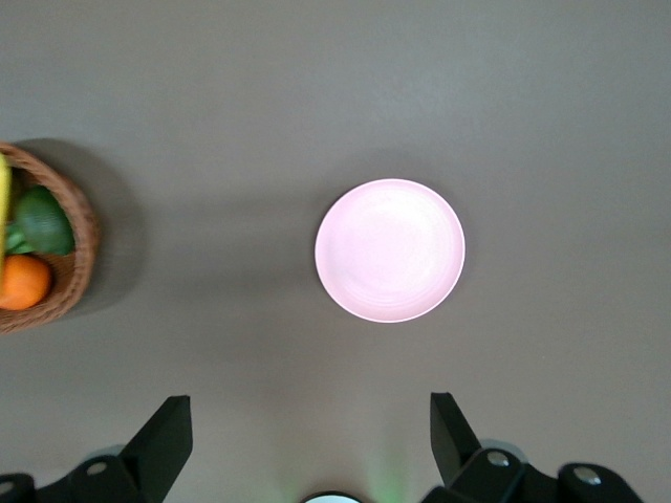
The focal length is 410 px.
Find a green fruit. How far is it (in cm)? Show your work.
Pixel: (43, 222)
Opposite edges: (24, 193), (61, 255)
Size in pixels = sqrt((61 - 24)**2 + (255 - 193)**2) = 72 px
True size ~ 8.4 cm
Distance from the camera = focal length * true size / size in pixels = 410 * 8.4 / 72 = 47.8 cm
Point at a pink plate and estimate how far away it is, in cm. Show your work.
Pixel: (390, 248)
Opposite edges: (316, 250), (463, 250)
Size in pixels = 463 - 316 = 147 px
True size ~ 19.8 cm
Distance from the camera = focal length * true size / size in pixels = 410 * 19.8 / 147 = 55.2 cm
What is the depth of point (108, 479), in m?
0.10
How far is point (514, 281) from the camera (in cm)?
57.0
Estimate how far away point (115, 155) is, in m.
0.54
